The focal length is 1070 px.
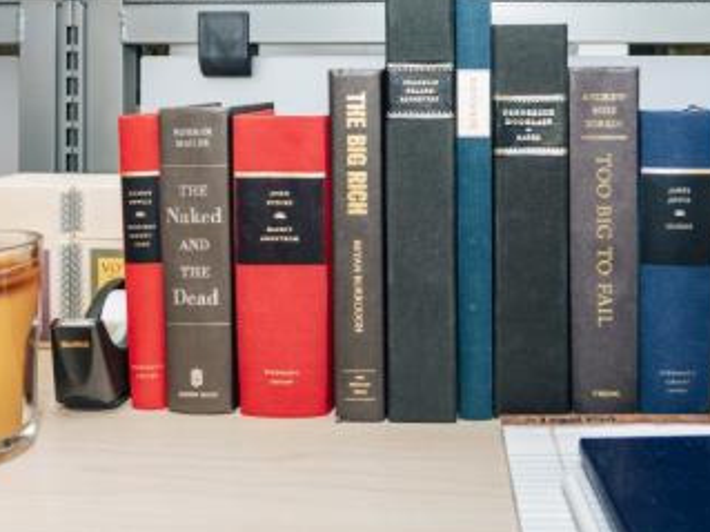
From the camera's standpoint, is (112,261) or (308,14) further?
(308,14)

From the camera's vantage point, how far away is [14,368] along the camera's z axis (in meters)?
0.72

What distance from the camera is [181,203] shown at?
2.66 feet

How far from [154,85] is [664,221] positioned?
27.0 inches

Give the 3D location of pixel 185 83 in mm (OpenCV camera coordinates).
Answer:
(-194, -210, 1246)

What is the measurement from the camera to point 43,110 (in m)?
1.24

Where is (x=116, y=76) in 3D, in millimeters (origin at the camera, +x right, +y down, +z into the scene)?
(-272, -216, 1238)

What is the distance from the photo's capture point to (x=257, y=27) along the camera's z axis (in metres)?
1.20

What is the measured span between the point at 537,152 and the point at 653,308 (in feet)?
0.47

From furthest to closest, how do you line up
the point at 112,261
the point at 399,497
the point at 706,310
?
the point at 112,261 → the point at 706,310 → the point at 399,497

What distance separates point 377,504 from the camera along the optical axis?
622 millimetres

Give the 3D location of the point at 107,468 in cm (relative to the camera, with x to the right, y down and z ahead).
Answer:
(-16, 13, 69)

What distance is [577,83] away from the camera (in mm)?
773

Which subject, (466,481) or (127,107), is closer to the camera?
(466,481)

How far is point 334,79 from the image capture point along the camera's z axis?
2.57 ft

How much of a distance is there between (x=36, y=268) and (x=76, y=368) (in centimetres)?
10

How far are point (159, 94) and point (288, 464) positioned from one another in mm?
674

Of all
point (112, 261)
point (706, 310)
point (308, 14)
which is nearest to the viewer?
point (706, 310)

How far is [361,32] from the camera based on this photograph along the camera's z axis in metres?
1.19

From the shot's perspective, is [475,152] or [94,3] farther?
[94,3]

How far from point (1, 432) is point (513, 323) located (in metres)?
0.36

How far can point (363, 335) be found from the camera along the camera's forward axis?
2.58 feet

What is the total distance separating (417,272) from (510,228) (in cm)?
8
